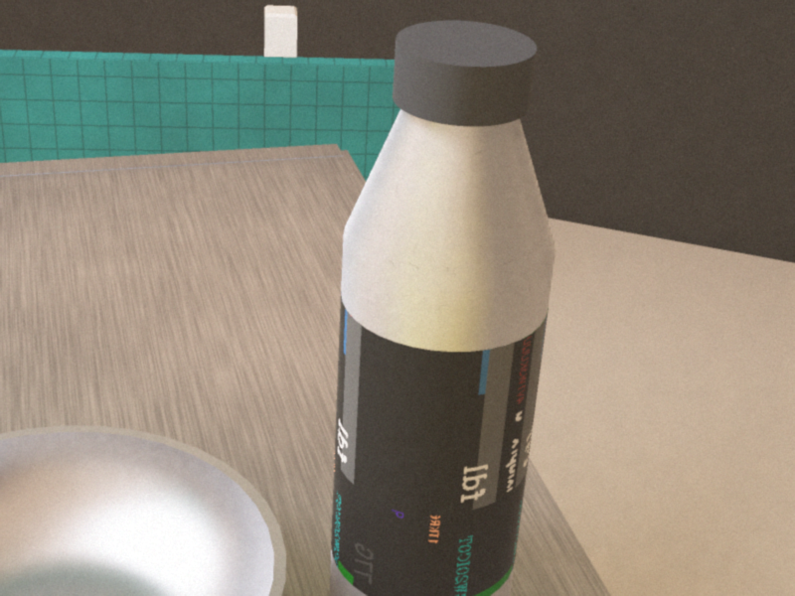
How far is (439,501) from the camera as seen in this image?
0.989ft

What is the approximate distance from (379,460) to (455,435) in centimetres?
2.1

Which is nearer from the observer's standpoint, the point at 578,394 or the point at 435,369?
the point at 435,369

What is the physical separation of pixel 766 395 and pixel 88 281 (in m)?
2.614

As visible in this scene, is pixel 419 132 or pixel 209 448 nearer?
pixel 419 132

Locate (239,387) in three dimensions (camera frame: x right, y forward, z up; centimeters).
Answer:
(-5.3, 42.7, -3.0)

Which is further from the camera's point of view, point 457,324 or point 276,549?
point 276,549

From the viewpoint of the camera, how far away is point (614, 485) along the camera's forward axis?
2586mm

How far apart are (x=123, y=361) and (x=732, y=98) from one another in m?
3.096

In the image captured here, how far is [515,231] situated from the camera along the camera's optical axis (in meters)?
0.276

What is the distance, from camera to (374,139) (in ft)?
3.893

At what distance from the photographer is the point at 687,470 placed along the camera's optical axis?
264.3 centimetres

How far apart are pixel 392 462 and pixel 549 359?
8.908ft

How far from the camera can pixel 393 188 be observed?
0.275 metres

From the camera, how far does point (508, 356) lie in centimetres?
28.6

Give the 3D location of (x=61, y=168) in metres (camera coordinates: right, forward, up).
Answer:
(-0.150, 0.568, 0.058)

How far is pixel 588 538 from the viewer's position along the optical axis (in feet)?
7.995
